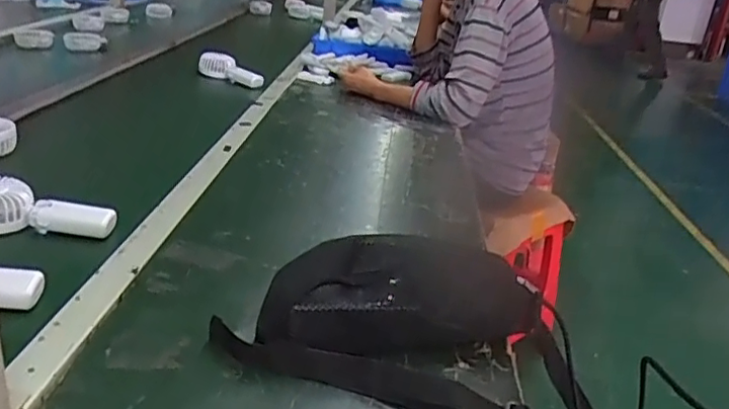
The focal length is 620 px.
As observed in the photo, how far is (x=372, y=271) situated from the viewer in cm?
60.0

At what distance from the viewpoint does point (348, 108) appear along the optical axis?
1354 millimetres

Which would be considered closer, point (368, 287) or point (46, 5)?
point (368, 287)

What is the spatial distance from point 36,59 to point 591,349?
1.716 meters

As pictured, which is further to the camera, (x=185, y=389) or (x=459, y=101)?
(x=459, y=101)

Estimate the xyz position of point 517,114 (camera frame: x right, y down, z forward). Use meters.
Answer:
(0.357, -0.208, 1.434)

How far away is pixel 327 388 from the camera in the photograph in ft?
1.774

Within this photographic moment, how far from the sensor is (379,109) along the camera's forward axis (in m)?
1.354

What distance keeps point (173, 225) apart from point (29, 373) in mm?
275

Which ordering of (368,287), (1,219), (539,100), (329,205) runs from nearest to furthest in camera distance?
(368,287)
(1,219)
(329,205)
(539,100)

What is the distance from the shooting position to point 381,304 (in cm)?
56.2

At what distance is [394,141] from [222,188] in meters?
0.394

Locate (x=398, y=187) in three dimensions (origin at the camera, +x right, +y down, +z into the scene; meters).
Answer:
(0.052, -0.026, 0.951)

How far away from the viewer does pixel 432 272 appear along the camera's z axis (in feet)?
2.001

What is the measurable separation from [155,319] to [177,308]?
2.4 centimetres

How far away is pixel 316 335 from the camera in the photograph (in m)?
0.551

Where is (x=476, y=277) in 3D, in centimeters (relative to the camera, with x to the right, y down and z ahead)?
(11.1, 7.3, 60.9)

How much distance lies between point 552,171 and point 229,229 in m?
1.416

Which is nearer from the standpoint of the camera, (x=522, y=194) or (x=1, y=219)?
(x=1, y=219)

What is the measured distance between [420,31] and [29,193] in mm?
1094

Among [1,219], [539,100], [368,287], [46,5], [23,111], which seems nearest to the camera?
[368,287]

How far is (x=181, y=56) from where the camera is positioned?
1523 mm

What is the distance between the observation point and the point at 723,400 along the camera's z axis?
1.680 metres
